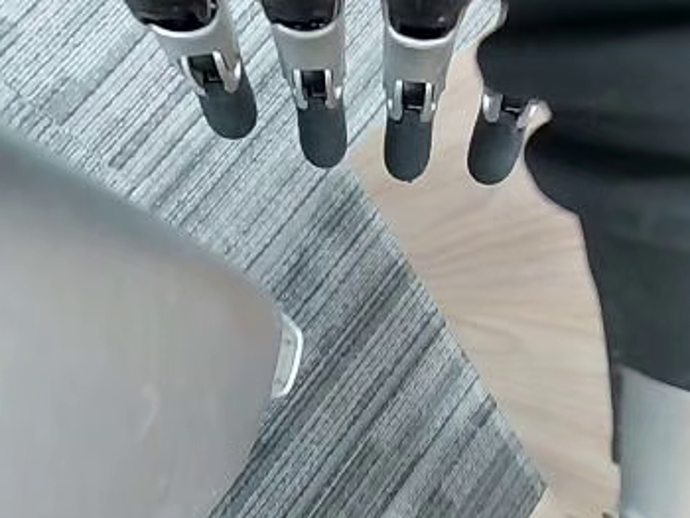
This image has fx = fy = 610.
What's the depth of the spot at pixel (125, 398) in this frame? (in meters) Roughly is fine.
0.09 meters
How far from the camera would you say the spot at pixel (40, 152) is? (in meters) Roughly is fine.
0.09 meters
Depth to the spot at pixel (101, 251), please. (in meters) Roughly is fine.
0.09 meters
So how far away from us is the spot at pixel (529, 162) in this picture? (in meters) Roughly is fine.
0.07 meters
